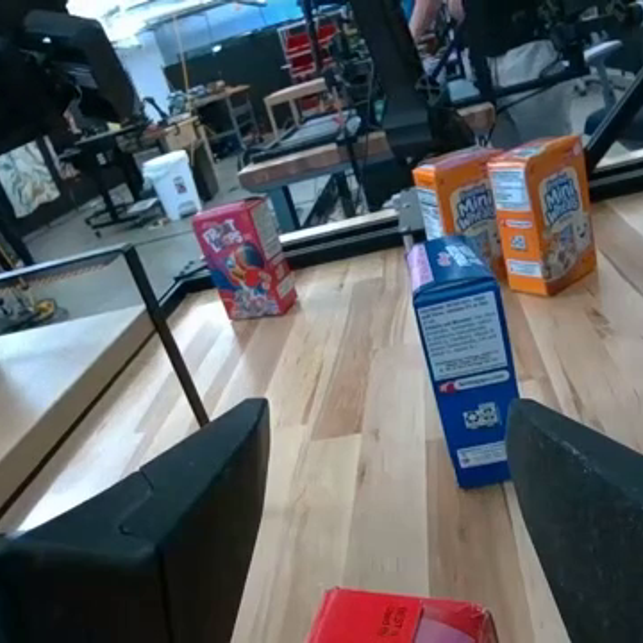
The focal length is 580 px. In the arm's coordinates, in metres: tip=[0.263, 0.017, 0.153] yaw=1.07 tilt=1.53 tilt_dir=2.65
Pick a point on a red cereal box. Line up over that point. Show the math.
Red cereal box: at (361, 617)
Going straight down, the gripper lands at: (444, 586)
Gap right in the picture ≈ -0.018 m
Gap up in the picture ≈ -0.005 m
Picture right, in the arm's axes = (cos(yaw), sin(yaw)) = (cos(1.07), sin(1.07)) = (0.480, 0.877)
Picture up, in the arm's axes = (-sin(yaw), cos(yaw)) = (-0.877, 0.480)
Move = gap right * picture right + gap up * picture up = -0.018 * (0.480, 0.877) + (-0.005) * (-0.877, 0.480) = (-0.004, -0.018) m
Target = tip + move = (0.263, 0.017) + (-0.004, -0.018) = (0.259, -0.001) m
Distance to move = sqrt((-0.004)^2 + (-0.018)^2) = 0.018 m
Lined up to begin with (within 0.02 m)? 0.018 < 0.02, so yes
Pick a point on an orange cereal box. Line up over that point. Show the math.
Orange cereal box: at (540, 184)
Going straight down, the gripper lands at: (444, 586)
Gap right in the picture ≈ 0.141 m
Gap up in the picture ≈ 0.385 m
Picture right, in the arm's axes = (cos(yaw), sin(yaw)) = (cos(1.07), sin(1.07)) = (0.480, 0.877)
Picture up, in the arm's axes = (-sin(yaw), cos(yaw)) = (-0.877, 0.480)
Move = gap right * picture right + gap up * picture up = 0.141 * (0.480, 0.877) + 0.385 * (-0.877, 0.480) = (-0.270, 0.308) m
Target = tip + move = (0.263, 0.017) + (-0.270, 0.308) = (-0.007, 0.325) m
Distance to move = sqrt((-0.270)^2 + 0.308^2) = 0.410 m
Lined up to begin with (within 0.02 m)? 0.410 >= 0.02, so no
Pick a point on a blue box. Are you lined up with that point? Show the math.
Blue box: at (456, 295)
Going straight down, the gripper lands at: (444, 586)
Gap right in the picture ≈ 0.033 m
Gap up in the picture ≈ 0.165 m
Picture right, in the arm's axes = (cos(yaw), sin(yaw)) = (cos(1.07), sin(1.07)) = (0.480, 0.877)
Picture up, in the arm's axes = (-sin(yaw), cos(yaw)) = (-0.877, 0.480)
Move = gap right * picture right + gap up * picture up = 0.033 * (0.480, 0.877) + 0.165 * (-0.877, 0.480) = (-0.129, 0.108) m
Target = tip + move = (0.263, 0.017) + (-0.129, 0.108) = (0.134, 0.125) m
Distance to move = sqrt((-0.129)^2 + 0.108^2) = 0.168 m
Lined up (within 0.02 m)? 0.168 >= 0.02, so no
